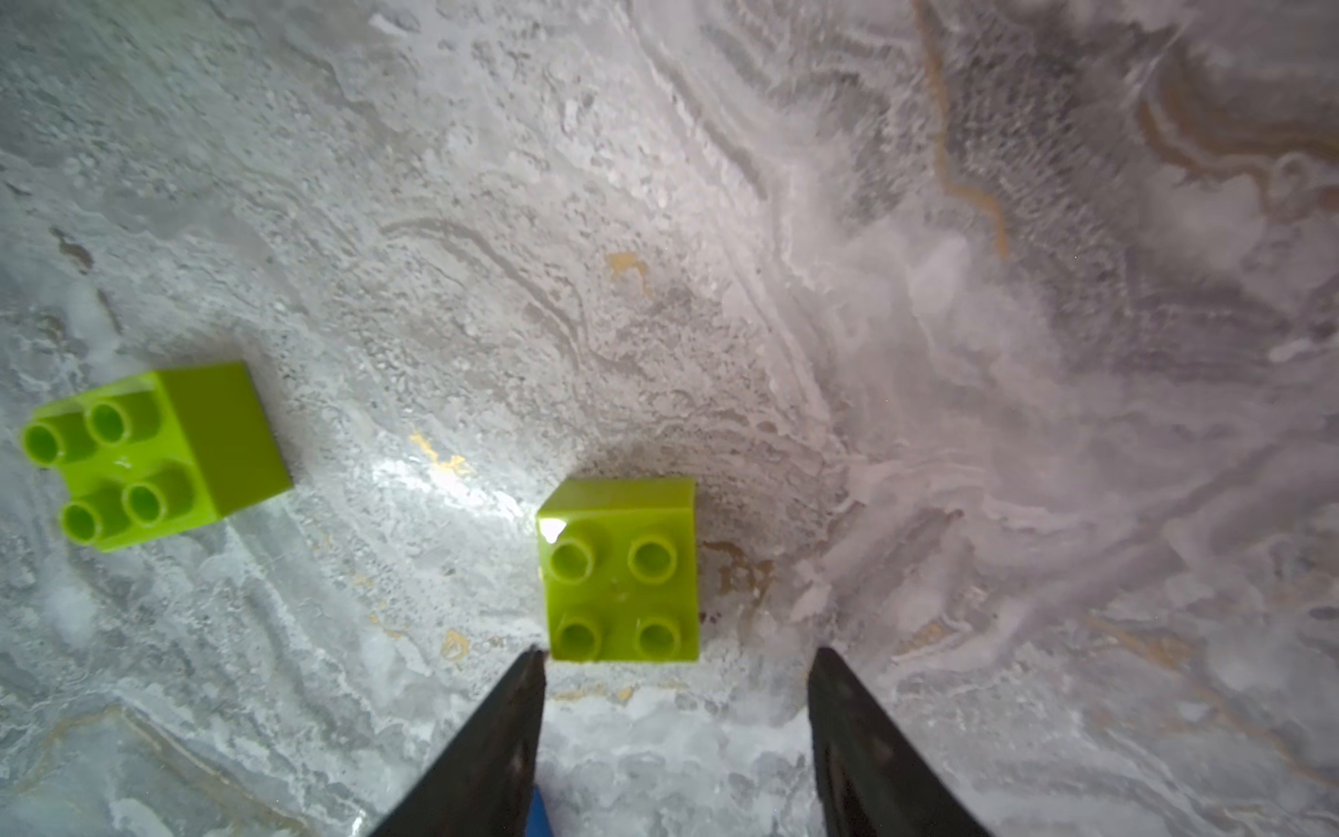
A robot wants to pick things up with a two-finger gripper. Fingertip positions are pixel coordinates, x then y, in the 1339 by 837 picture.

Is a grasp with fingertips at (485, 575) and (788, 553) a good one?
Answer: Yes

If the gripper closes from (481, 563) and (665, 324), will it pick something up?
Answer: No

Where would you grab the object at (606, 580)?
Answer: [[519, 550], [745, 553]]

